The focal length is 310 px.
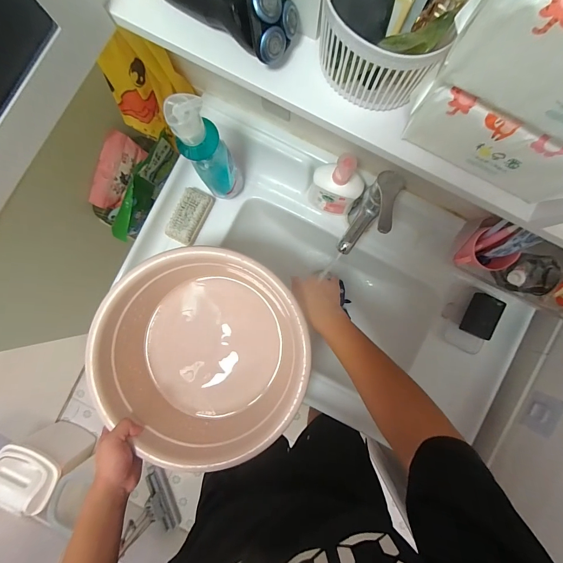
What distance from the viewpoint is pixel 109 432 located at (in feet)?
1.54

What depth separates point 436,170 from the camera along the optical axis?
32.6cm

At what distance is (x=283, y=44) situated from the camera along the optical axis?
0.970 ft

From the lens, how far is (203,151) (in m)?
0.48

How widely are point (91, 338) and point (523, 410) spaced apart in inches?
30.78

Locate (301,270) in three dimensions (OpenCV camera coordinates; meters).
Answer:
(0.052, -0.028, 0.800)

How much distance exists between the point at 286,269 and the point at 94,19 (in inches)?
22.43

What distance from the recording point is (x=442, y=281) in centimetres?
67.1

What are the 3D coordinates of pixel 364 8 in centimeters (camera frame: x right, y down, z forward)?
(6.7, -22.1, 24.8)

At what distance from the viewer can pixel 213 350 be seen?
0.65 meters

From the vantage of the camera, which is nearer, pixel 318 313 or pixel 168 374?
pixel 318 313

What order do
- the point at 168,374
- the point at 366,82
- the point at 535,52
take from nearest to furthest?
the point at 535,52 → the point at 366,82 → the point at 168,374

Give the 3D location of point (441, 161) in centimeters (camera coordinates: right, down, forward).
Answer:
(16.7, -12.6, 32.0)

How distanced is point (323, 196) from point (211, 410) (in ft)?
1.61

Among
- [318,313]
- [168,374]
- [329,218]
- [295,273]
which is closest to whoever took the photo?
[318,313]

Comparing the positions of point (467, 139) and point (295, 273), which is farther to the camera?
point (295, 273)

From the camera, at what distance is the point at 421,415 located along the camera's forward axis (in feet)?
1.35

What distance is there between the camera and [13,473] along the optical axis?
1.11 metres

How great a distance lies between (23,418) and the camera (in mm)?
1573

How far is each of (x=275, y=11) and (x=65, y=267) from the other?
2.932 feet

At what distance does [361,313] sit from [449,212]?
30.5 cm

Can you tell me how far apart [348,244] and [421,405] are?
0.28m

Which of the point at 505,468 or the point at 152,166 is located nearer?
the point at 505,468
